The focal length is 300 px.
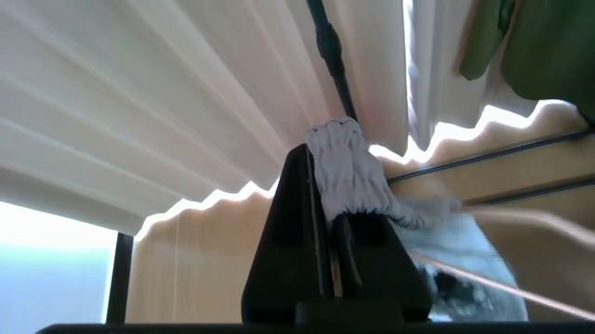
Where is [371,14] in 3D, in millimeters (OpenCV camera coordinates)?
(156, -310, 603)

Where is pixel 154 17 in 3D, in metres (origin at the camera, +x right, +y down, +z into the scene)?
(-0.253, -0.278, 0.549)

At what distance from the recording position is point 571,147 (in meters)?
0.915

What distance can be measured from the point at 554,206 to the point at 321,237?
111.1 cm

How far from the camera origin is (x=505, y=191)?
0.946 m

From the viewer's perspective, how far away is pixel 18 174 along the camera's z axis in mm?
867

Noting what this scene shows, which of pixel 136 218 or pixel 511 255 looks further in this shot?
pixel 136 218

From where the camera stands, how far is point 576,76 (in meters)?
0.553

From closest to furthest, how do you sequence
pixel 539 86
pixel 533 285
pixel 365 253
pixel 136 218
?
pixel 365 253 → pixel 539 86 → pixel 533 285 → pixel 136 218

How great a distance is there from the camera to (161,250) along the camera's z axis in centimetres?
143.4

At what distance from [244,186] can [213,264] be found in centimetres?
36.7

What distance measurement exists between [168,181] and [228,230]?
0.349 metres

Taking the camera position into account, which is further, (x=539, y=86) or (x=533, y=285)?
(x=533, y=285)

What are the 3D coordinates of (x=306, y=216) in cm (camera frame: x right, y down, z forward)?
(0.4, 1.4, 9.1)

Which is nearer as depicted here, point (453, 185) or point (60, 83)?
point (60, 83)

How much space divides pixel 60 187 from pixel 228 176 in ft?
1.791

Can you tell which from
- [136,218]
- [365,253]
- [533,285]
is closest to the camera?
[365,253]

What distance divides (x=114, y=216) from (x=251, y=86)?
832 millimetres

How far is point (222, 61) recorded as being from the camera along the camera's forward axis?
646mm

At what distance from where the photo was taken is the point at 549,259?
84.7 cm

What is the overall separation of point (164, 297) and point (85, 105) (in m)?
0.964

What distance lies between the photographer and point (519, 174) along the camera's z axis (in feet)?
3.106

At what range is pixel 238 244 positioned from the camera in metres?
1.300
